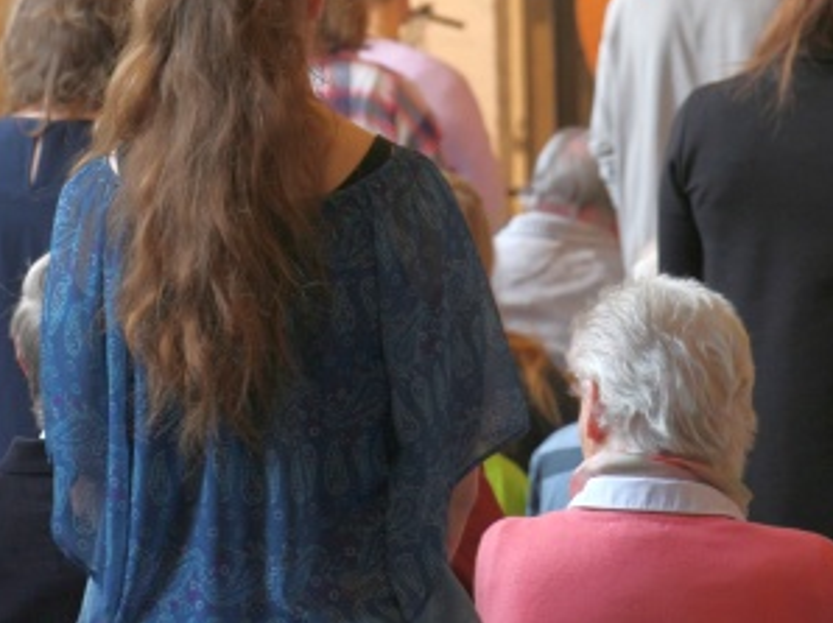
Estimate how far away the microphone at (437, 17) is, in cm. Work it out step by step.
Opposite edges: (409, 13), (465, 23)
True span across the line of sight ≈ 17.1 cm
Span in pixels = √((465 − 409)² + (23 − 13)²) = 57 px
Focal length ≈ 4800 px
Distance from the camera = focal length × true span / span in pixels = 4800 × 17.1 / 57 = 1440.0 cm
